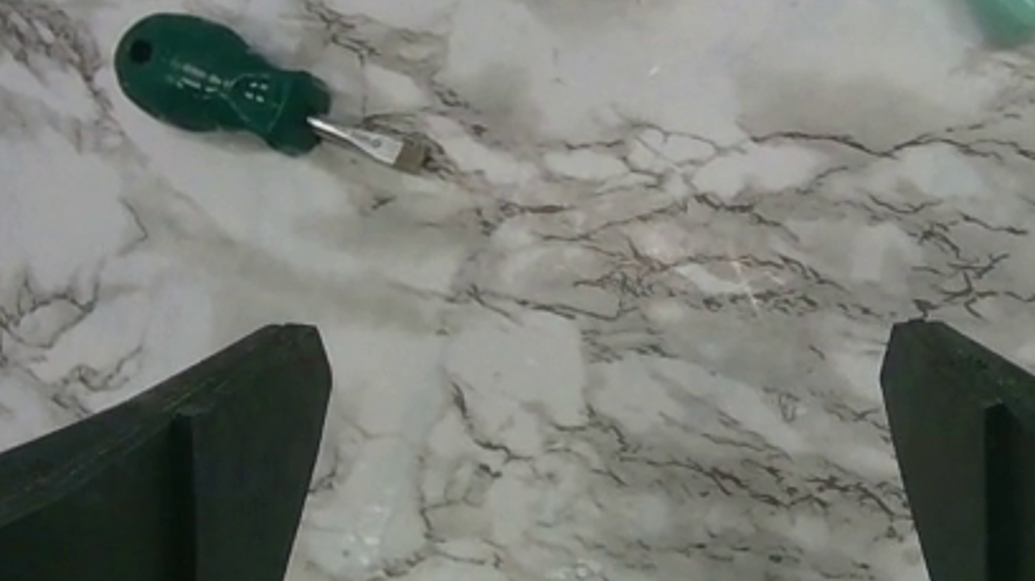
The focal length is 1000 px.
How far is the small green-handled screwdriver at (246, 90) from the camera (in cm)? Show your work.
True span: about 9.1 cm
Endpoints: (119, 52), (422, 143)
Apparent span = sqrt((422 - 119)^2 + (143 - 52)^2) = 316 px
Depth = focal length * true span / apparent span = 1000 * 9.1 / 316 = 28.8 cm
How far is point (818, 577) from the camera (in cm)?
24.9
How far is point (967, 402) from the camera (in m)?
0.114
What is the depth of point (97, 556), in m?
0.087
